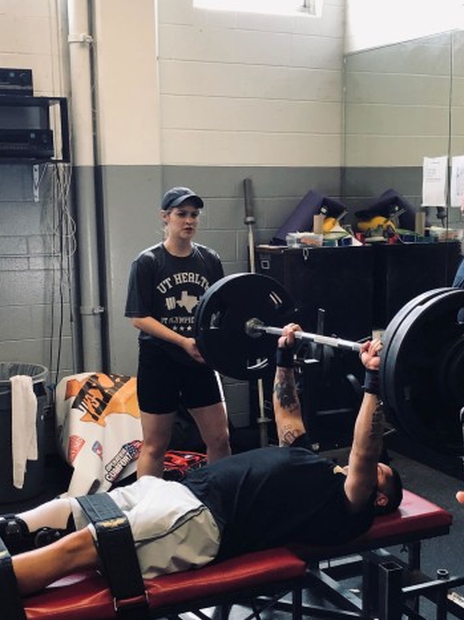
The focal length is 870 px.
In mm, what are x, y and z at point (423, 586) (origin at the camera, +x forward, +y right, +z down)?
(2302, 521, 751)

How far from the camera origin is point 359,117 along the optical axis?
16.9 ft

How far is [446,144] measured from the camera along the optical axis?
4.46 meters

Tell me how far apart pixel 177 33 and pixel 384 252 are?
64.3 inches

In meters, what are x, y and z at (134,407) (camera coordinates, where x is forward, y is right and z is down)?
(4.34, -0.48, 0.49)

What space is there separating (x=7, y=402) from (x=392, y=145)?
2.50 meters

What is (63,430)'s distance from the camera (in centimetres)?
453

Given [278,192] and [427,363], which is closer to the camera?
[427,363]

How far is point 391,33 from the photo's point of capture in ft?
15.8

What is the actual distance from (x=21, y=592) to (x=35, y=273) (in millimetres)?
2711

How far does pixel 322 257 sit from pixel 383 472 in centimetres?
234

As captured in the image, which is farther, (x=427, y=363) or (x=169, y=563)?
(x=169, y=563)

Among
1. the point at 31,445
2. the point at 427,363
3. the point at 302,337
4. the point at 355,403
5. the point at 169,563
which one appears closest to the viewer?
the point at 427,363

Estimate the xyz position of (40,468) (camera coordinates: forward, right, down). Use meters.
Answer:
(4.36, -0.96, 0.80)

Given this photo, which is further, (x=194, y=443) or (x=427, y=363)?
(x=194, y=443)

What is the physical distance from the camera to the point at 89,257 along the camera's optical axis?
4.68m

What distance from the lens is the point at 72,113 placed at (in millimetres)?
4594

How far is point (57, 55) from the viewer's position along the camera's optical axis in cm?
460

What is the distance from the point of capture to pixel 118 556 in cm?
217

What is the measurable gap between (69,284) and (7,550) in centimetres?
269

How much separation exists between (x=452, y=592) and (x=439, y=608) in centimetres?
59

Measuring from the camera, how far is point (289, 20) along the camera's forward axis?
5.08 meters

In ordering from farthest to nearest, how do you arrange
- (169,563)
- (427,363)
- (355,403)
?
(355,403), (169,563), (427,363)
